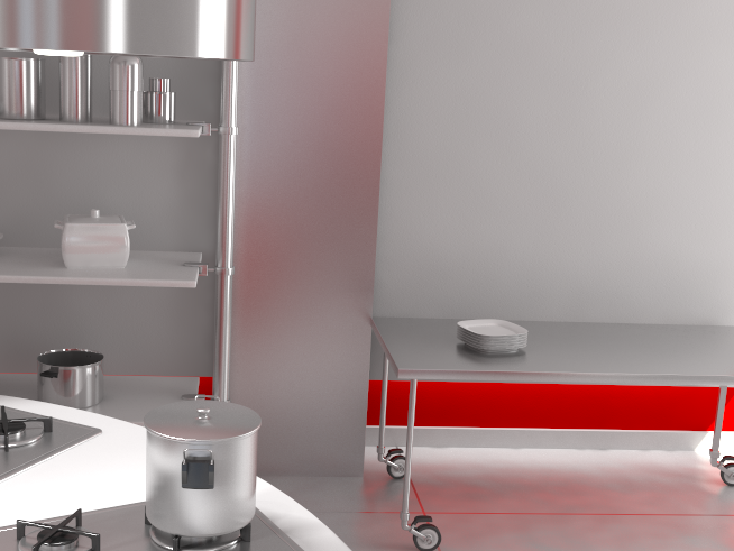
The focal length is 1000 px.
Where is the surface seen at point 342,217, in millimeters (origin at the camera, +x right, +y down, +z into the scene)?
(-96, -229, 3900)

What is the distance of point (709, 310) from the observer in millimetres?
4245

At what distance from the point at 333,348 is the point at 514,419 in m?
1.05

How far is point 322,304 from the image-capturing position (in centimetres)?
396

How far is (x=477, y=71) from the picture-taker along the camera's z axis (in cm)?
392

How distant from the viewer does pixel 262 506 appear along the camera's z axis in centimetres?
176

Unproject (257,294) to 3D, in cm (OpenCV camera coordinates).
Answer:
(-43, 8, 392)

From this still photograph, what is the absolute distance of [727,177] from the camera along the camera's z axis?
4.13 metres

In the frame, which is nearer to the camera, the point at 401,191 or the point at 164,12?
the point at 164,12

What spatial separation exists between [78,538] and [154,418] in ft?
0.74

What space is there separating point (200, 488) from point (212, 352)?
253cm

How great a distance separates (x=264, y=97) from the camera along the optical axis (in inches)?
148

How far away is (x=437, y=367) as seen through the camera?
337 centimetres

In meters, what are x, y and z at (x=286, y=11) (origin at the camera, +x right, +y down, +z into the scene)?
(-0.30, -0.99, 3.71)

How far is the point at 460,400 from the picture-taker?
14.8 ft

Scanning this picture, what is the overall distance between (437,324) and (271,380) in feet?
2.31

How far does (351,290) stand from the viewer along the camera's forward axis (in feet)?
13.0

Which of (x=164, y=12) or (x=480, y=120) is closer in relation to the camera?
(x=164, y=12)

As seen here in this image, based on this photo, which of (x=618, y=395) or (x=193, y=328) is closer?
(x=193, y=328)

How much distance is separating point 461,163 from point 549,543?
4.88ft

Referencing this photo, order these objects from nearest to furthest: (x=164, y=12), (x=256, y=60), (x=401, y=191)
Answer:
1. (x=164, y=12)
2. (x=256, y=60)
3. (x=401, y=191)

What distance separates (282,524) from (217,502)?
195mm

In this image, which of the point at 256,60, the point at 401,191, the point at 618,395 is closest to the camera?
the point at 256,60
